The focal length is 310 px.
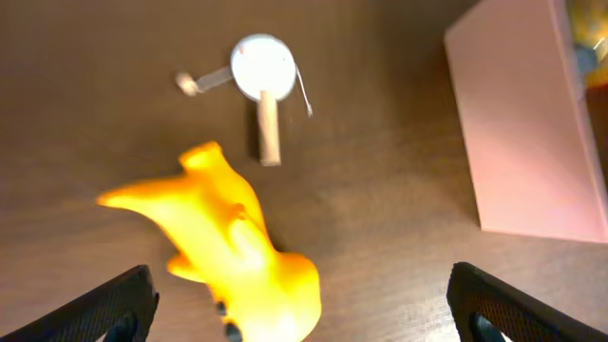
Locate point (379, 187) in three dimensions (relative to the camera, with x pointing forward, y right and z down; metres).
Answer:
(0.270, 0.065, 0.014)

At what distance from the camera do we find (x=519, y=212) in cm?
23.6

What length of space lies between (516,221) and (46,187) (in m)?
0.36

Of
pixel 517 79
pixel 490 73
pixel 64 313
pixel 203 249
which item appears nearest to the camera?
pixel 64 313

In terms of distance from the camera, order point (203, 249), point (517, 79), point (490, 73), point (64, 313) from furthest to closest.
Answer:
point (490, 73)
point (517, 79)
point (203, 249)
point (64, 313)

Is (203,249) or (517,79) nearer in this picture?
(203,249)

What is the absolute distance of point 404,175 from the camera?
10.85 inches

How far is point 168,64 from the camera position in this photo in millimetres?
255

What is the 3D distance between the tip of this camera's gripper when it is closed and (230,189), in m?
0.11

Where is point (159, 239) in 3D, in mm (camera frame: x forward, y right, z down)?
(236, -112, 52)

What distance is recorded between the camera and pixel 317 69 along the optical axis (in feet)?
0.90

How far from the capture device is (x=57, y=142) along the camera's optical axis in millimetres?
234

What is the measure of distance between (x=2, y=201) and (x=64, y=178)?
0.04 meters

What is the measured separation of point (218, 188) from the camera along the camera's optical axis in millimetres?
189

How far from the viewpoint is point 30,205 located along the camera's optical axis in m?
0.23

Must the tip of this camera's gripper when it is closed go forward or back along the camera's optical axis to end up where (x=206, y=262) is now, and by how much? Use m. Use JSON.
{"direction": "forward", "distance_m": 0.089}

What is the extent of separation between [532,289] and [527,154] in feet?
0.47

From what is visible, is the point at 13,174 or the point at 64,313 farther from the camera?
the point at 13,174

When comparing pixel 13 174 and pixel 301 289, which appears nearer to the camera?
pixel 301 289

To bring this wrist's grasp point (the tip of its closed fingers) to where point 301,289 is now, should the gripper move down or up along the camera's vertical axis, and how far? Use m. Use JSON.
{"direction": "down", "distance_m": 0.040}

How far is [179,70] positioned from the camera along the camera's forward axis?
25.5 cm

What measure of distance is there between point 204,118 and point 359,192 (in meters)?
0.14

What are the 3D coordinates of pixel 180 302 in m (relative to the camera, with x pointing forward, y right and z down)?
(0.233, -0.095, 0.099)

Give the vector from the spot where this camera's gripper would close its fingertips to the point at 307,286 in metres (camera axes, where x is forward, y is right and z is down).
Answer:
(0.101, 0.002, 0.039)

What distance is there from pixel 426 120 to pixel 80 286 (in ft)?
1.03

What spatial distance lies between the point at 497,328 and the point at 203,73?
25.7 cm

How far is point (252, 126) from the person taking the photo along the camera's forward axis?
10.21 inches
